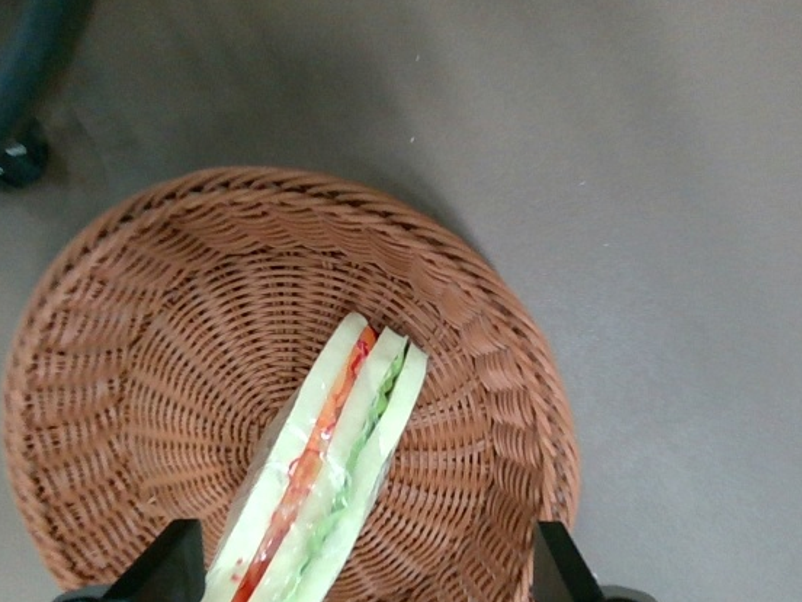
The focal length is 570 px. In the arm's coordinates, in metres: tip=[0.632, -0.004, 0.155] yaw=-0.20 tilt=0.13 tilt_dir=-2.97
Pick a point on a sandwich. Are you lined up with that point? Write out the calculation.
Sandwich: pixel (329, 479)
Where the gripper would land: (414, 413)
Gap right in the picture ≈ -0.033 m
Gap up in the picture ≈ -0.019 m
Picture right, in the arm's axes = (cos(yaw), sin(yaw)) = (cos(-0.20), sin(-0.20)) = (0.980, -0.199)
Picture up, in the arm's axes = (-sin(yaw), cos(yaw)) = (0.199, 0.980)
Move = gap right × picture right + gap up × picture up = -0.033 × (0.980, -0.199) + (-0.019) × (0.199, 0.980) = (-0.036, -0.012) m
Goal = tip + move = (0.632, -0.004) + (-0.036, -0.012) = (0.596, -0.016) m
Length of the move = √((-0.036)² + (-0.012)²) = 0.038 m
Lined up (within 0.02 m)? 0.038 ≥ 0.02, so no
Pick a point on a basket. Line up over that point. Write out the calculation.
Basket: pixel (121, 326)
Where the gripper would land: (414, 413)
Gap right in the picture ≈ -0.166 m
Gap up in the picture ≈ 0.034 m
Picture right, in the arm's axes = (cos(yaw), sin(yaw)) = (cos(-0.20), sin(-0.20)) = (0.980, -0.199)
Picture up, in the arm's axes = (-sin(yaw), cos(yaw)) = (0.199, 0.980)
Move = gap right × picture right + gap up × picture up = -0.166 × (0.980, -0.199) + 0.034 × (0.199, 0.980) = (-0.156, 0.066) m
Goal = tip + move = (0.632, -0.004) + (-0.156, 0.066) = (0.476, 0.062) m
Length of the move = √((-0.156)² + 0.066²) = 0.169 m
Lined up to begin with (within 0.02 m)? 0.169 ≥ 0.02, so no
